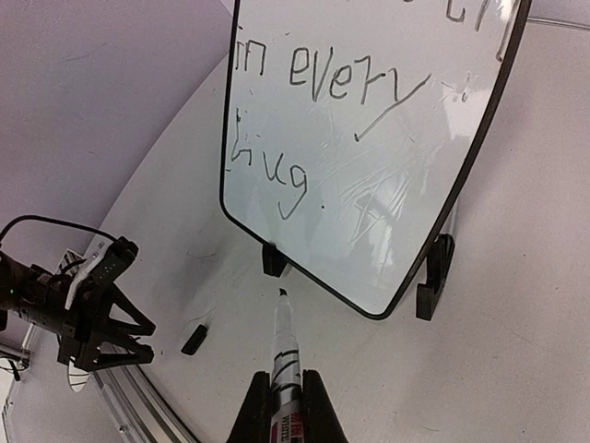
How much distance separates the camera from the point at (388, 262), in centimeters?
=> 23.0 cm
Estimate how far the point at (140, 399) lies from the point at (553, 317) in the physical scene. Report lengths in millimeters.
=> 454 mm
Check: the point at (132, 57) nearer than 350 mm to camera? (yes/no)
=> no
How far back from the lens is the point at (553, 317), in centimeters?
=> 18.4 cm
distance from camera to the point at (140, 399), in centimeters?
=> 33.5 cm
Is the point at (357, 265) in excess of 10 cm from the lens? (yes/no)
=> yes
